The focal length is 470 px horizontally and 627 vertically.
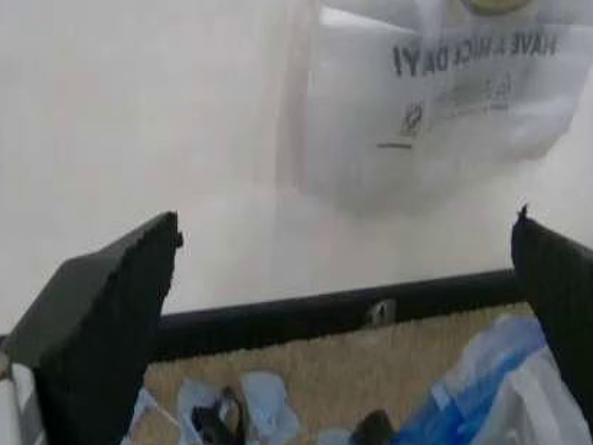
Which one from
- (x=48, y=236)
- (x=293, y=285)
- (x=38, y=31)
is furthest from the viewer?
(x=293, y=285)

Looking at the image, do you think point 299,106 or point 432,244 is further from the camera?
point 432,244

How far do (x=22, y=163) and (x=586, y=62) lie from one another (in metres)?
0.508

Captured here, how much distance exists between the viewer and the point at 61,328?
84 mm

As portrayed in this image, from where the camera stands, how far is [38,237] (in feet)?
1.236

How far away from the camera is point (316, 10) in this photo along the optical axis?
12.69 inches

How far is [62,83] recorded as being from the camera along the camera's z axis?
32.3 cm

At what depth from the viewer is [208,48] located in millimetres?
340

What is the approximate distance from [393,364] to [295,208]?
21.7 cm

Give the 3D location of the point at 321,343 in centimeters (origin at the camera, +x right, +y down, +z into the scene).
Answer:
(2.9, 10.5, 54.6)

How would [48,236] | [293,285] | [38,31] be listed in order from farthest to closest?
[293,285] → [48,236] → [38,31]

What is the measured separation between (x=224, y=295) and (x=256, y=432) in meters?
0.108

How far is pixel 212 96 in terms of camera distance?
36.0cm

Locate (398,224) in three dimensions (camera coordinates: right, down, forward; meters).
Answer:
(0.110, 0.002, 0.504)

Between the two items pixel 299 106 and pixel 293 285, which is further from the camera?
pixel 293 285

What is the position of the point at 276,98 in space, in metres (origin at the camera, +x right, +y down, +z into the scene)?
(-0.016, -0.073, 0.377)

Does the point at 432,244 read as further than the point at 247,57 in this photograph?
Yes

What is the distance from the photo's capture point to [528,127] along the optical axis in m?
0.463

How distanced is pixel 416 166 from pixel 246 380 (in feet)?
0.789

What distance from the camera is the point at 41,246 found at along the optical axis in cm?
38.1

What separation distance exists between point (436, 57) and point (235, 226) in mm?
204

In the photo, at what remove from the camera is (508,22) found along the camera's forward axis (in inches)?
15.01

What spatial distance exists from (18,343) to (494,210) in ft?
1.770
